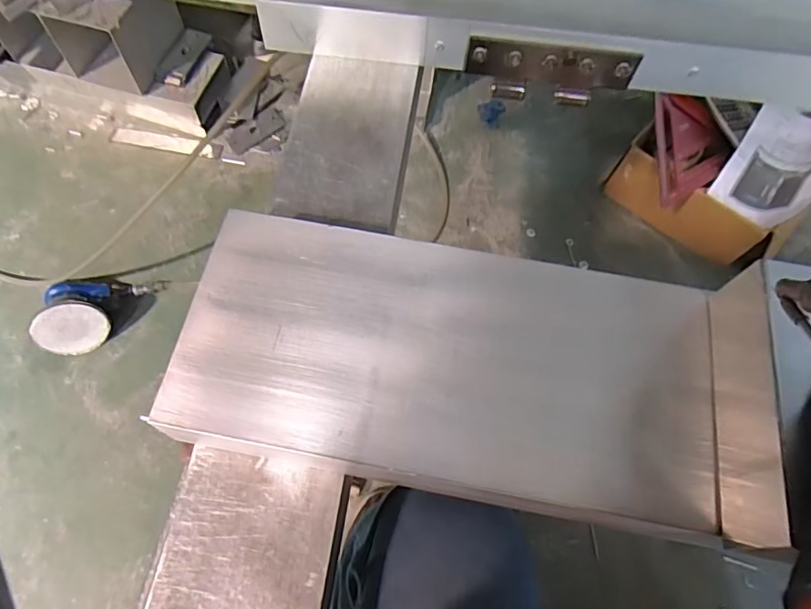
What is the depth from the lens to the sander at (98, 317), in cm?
92.6
